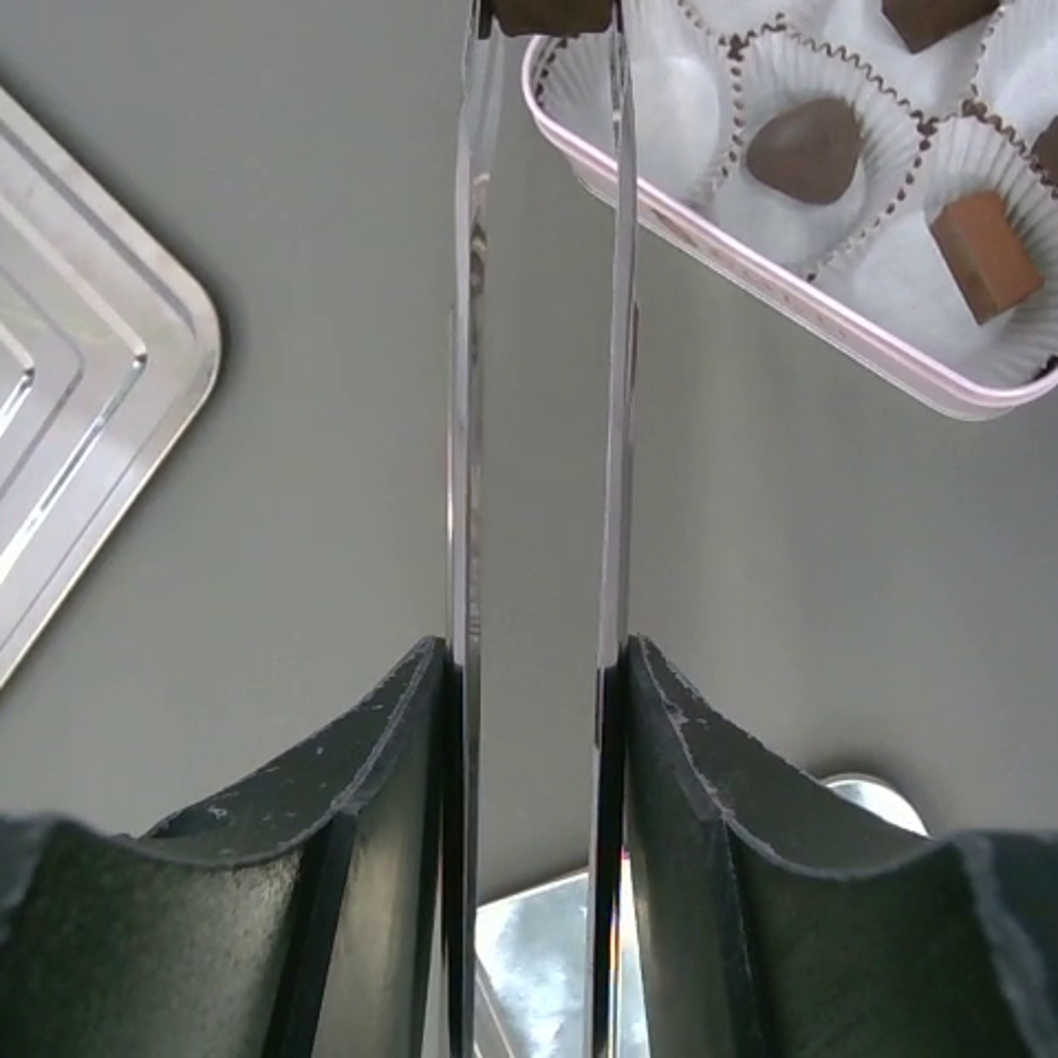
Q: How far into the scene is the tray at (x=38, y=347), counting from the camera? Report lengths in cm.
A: About 38.8 cm
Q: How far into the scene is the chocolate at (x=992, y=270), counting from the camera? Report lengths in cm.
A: About 25.1 cm
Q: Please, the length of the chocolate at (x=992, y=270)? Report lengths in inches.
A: About 1.4 in
